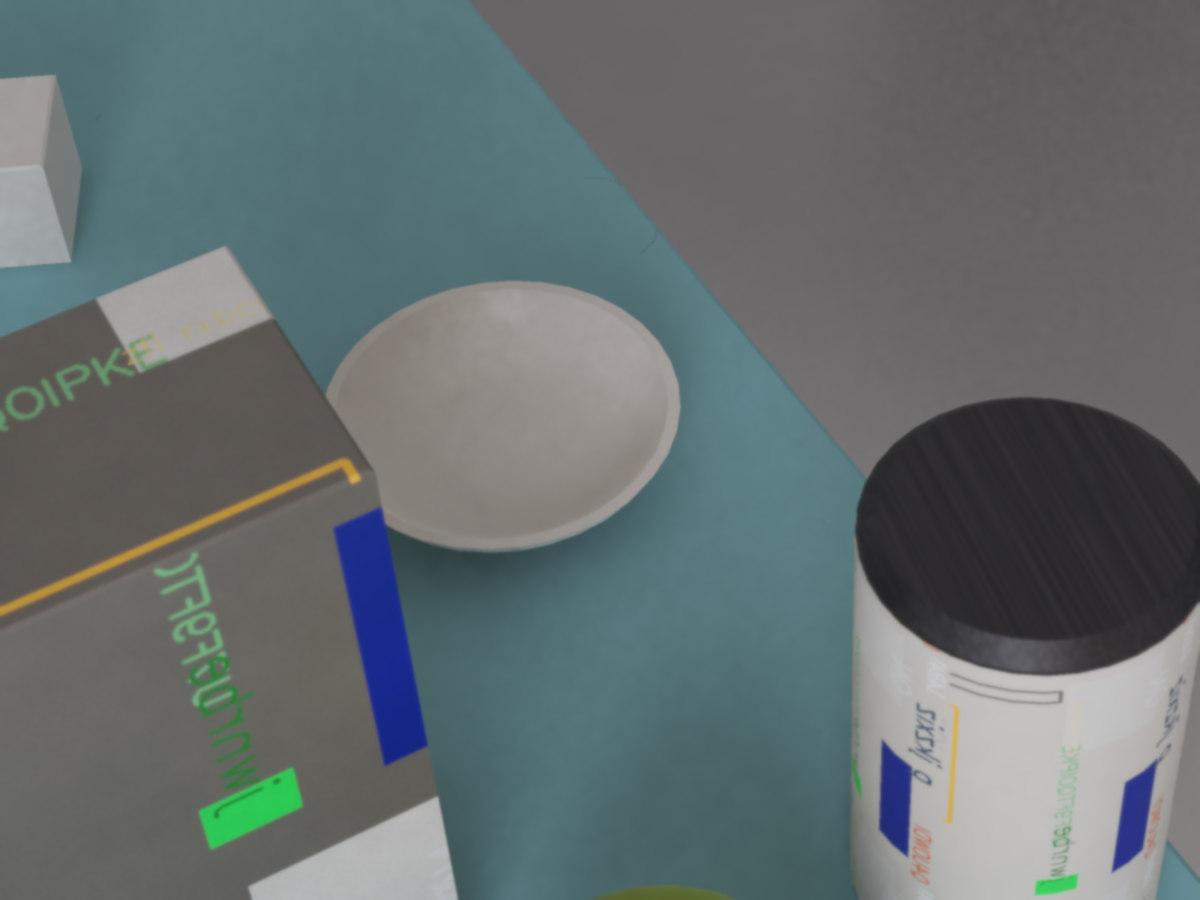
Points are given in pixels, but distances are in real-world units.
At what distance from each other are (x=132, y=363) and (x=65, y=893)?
0.097 metres

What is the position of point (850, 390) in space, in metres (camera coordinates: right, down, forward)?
(0.161, -0.038, 1.723)

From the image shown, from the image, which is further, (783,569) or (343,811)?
(783,569)

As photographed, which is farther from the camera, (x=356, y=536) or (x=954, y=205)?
(x=954, y=205)

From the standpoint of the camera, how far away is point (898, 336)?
1752 millimetres

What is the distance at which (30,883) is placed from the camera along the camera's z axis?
0.477 m

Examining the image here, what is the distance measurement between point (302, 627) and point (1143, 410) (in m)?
1.293

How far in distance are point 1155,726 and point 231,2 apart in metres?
0.411

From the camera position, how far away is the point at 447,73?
0.772 metres

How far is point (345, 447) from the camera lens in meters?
0.452

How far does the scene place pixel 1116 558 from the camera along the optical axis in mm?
485

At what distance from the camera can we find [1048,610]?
0.478 m

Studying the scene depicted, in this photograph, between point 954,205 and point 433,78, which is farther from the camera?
point 954,205

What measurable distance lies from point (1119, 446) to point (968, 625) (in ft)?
0.169

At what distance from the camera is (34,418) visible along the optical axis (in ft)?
1.512

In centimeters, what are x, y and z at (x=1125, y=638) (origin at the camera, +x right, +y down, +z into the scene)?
(9.3, 3.3, 47.5)

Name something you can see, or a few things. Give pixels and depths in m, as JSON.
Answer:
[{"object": "can", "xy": [1021, 656], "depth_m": 0.475}]

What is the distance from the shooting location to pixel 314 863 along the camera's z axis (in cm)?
51.6
